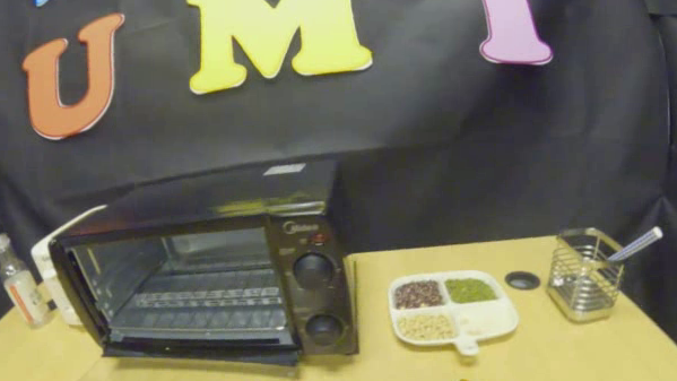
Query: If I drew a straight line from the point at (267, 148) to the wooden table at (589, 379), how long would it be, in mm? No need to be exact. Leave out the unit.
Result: 655
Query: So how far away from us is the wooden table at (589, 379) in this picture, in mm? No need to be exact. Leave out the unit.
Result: 252
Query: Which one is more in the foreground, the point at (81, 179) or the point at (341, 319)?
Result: point at (341, 319)
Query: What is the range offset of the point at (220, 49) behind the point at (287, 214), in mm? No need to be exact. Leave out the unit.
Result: 339
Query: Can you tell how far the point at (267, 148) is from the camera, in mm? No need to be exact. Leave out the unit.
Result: 683
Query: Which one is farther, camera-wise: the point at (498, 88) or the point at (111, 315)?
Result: point at (498, 88)
